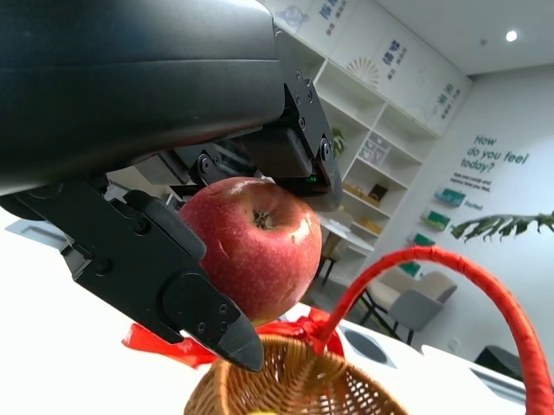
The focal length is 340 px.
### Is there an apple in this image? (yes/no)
Yes

